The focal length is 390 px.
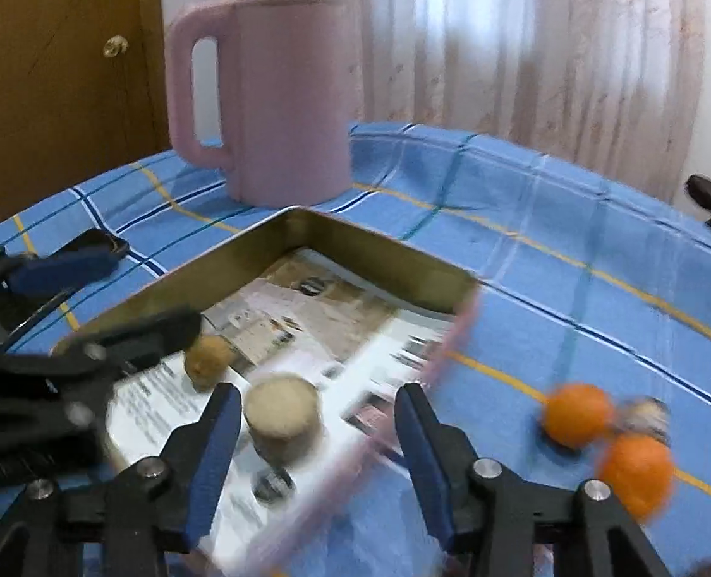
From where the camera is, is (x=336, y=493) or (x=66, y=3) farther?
(x=66, y=3)

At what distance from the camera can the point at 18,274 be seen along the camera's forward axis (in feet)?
0.40

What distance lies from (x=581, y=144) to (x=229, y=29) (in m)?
1.49

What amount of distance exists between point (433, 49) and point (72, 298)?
3.577 ft

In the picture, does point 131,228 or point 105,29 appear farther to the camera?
point 105,29

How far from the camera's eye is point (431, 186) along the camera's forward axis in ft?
1.26

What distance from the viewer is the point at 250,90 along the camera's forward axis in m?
0.31

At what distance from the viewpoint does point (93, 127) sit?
77.5cm

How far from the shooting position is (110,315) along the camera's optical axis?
18.0 cm

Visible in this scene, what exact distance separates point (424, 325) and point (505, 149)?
24.4 cm

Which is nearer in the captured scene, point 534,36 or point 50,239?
point 50,239

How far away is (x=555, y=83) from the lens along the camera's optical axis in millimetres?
1062

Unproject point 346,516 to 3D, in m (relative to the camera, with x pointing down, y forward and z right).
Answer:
(0.099, 0.148, -0.002)

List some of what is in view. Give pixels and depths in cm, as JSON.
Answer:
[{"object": "tray", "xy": [378, 243], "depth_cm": 25.0}]

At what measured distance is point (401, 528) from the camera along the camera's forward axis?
0.474 ft

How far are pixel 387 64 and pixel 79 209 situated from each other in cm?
86.5

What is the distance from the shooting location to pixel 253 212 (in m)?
0.37

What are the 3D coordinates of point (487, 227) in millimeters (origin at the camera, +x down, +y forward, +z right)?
(-55, 339, 122)
